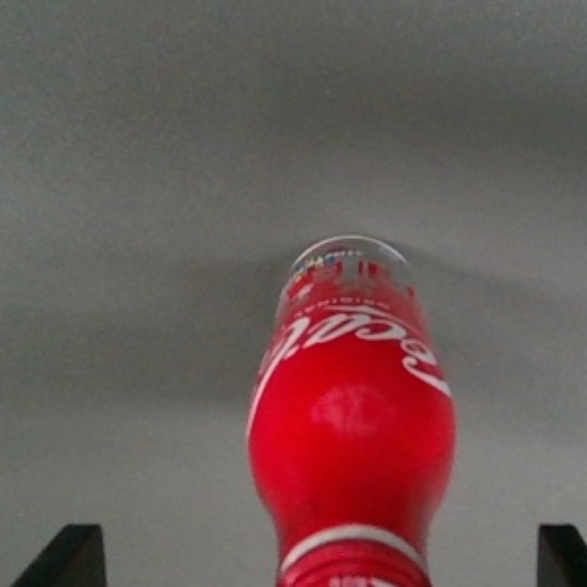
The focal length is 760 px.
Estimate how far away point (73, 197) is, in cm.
27.5
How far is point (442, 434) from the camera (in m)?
0.162
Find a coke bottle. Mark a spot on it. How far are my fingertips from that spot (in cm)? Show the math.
Where the fingertips would meet: pixel (312, 541), depth ≈ 15.5 cm
Coke bottle: pixel (353, 418), depth ≈ 15.2 cm
Forward = object depth - fingertip depth = 15.2 - 15.5 = -0.3 cm
Right of the fingertips ≈ 0.9 cm
Down from the fingertips ≈ -2.6 cm
Total distance = sqrt(forward^2 + right^2 + down^2) = sqrt((-0.3)^2 + 0.9^2 + (-2.6)^2) = 2.8 cm
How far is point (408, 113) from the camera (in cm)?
27.1
